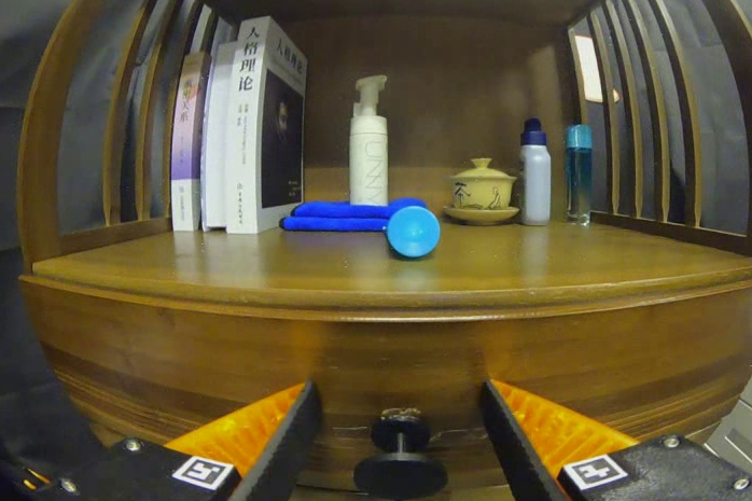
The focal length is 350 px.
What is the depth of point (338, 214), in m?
0.35
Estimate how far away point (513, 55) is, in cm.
45.4
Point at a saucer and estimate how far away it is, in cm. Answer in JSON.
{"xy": [474, 216], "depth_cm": 38.1}
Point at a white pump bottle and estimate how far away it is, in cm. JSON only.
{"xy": [370, 124], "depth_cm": 37.6}
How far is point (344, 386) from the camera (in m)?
0.14
